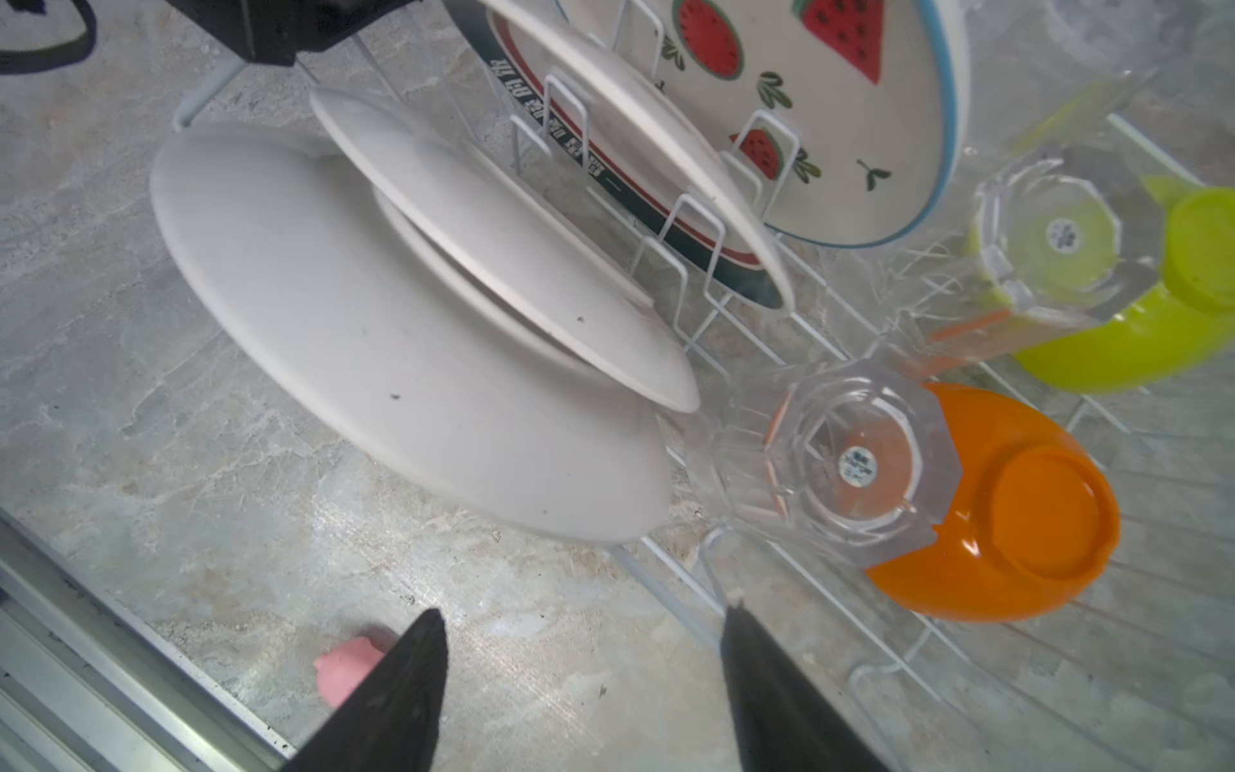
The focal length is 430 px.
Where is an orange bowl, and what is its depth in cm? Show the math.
Position in the image: (1026, 532)
Opposite edges: (971, 621), (1038, 412)
Size in pixels = √((1038 − 971)² + (621 − 412)²) = 219 px
Real size ≈ 9.5 cm
Depth = focal length × real size / size in pixels = 430 × 9.5 / 219 = 18.7 cm
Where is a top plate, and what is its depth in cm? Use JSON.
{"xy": [495, 231], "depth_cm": 11.4}
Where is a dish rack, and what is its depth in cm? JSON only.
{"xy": [945, 719], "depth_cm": 24.8}
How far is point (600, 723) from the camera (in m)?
0.25
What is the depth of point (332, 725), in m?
0.06
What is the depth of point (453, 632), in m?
0.25
